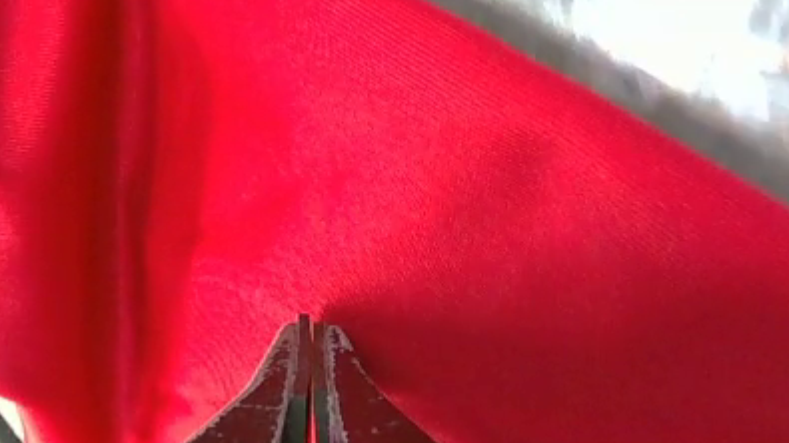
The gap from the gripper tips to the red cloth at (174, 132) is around 5 cm.
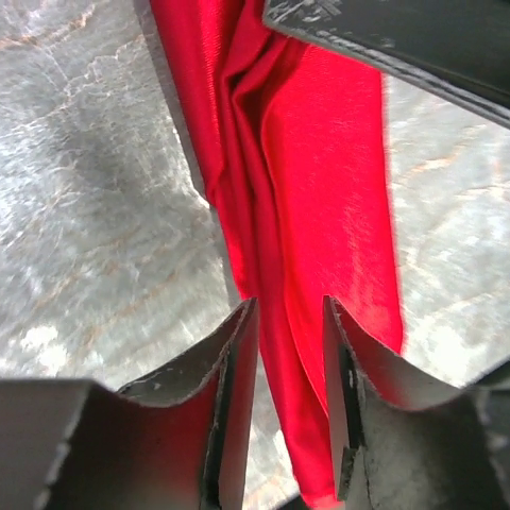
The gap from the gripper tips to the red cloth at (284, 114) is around 7 cm.
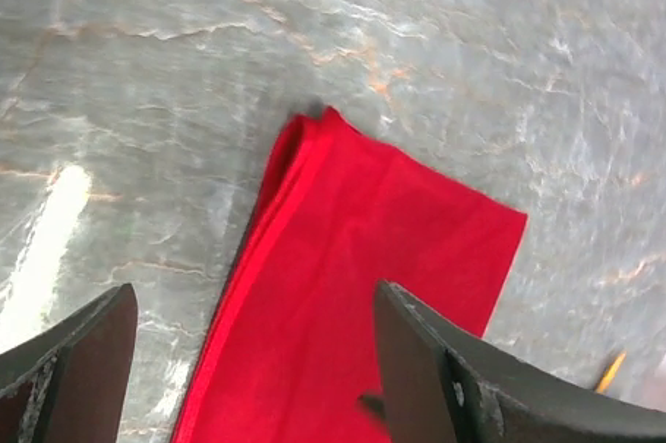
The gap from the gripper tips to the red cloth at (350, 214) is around 20 cm.
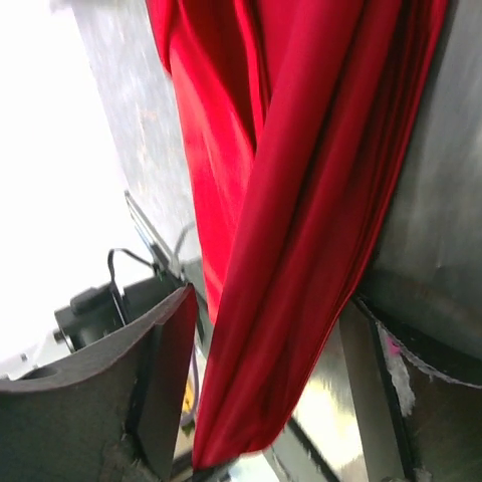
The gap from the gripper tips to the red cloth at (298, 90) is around 8 cm.
